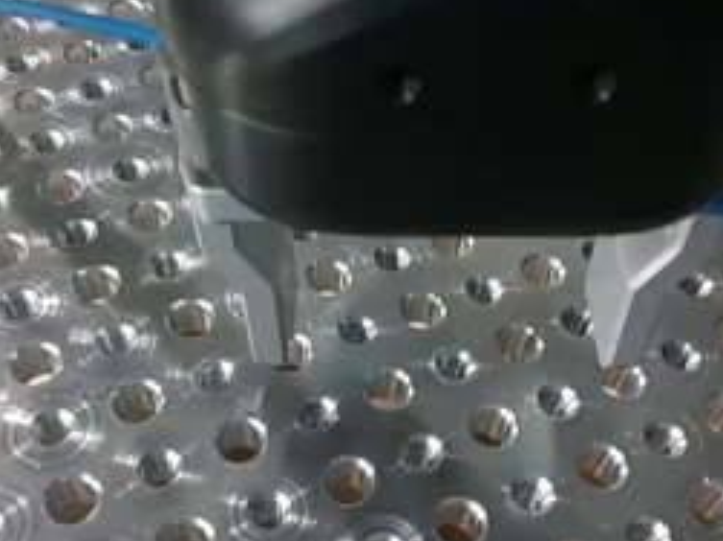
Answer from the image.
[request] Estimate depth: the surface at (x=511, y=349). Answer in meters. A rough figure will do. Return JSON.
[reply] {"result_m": 0.17}
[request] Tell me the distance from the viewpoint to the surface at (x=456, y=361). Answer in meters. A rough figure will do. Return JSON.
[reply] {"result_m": 0.17}
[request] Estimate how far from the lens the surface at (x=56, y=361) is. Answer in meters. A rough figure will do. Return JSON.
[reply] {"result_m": 0.16}
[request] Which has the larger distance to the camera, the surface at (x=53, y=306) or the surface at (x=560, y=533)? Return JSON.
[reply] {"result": "surface at (x=53, y=306)"}
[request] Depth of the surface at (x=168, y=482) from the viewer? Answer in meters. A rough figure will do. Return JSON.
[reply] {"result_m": 0.15}
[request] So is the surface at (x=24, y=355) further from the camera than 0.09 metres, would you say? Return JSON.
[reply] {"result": true}
